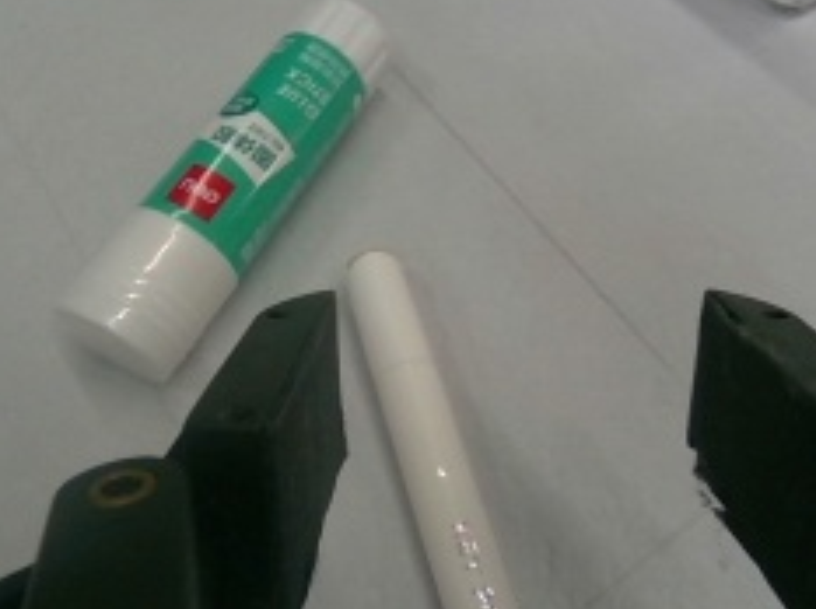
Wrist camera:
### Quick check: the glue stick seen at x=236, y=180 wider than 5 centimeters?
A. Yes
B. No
B. No

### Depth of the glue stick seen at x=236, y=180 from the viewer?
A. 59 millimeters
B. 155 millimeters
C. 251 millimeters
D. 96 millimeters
B. 155 millimeters

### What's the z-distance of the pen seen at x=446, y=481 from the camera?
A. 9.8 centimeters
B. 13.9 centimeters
B. 13.9 centimeters

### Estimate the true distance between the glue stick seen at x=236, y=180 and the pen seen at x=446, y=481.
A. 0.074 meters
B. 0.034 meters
A. 0.074 meters

